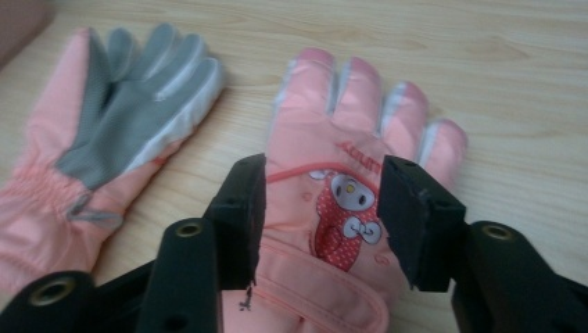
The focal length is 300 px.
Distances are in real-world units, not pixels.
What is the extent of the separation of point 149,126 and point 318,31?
0.158 m

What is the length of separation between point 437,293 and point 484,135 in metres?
0.103

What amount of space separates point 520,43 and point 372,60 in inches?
4.09

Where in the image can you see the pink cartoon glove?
(347,172)

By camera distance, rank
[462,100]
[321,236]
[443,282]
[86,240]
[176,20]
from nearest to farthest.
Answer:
[443,282] → [321,236] → [86,240] → [462,100] → [176,20]

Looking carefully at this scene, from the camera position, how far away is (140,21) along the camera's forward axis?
0.310m

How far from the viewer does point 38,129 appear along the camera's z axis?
191 mm

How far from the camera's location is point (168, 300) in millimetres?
51

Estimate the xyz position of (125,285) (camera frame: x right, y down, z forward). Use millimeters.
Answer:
(-35, 25, 63)

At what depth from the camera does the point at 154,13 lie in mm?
313

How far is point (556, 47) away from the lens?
0.679 feet

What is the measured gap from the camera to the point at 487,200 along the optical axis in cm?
16.7

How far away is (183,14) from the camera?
0.303 metres

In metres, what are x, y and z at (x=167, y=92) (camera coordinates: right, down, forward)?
(-0.090, -0.054, 0.216)

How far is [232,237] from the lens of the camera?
0.242ft

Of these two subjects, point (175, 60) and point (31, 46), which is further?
point (31, 46)

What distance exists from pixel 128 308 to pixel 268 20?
269 mm

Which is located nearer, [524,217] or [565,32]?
[524,217]
